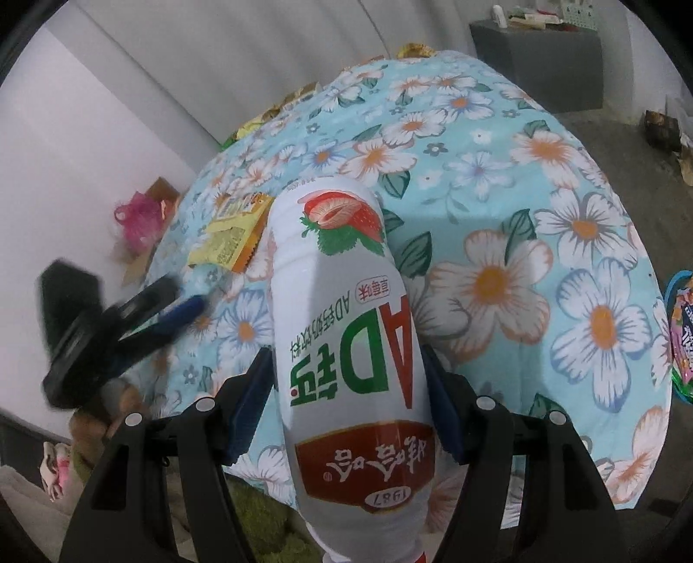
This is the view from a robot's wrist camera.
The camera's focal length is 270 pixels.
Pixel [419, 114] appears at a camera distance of 21.0 cm.
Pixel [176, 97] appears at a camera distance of 82.4 cm.
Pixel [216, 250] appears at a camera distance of 23.4 cm.
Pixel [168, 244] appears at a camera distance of 36.0 cm.
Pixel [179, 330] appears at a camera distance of 22.2 cm.
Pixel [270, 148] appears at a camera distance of 32.6 cm.
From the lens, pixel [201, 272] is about 24.9 cm away.
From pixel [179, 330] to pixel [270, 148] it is 26.2 cm.
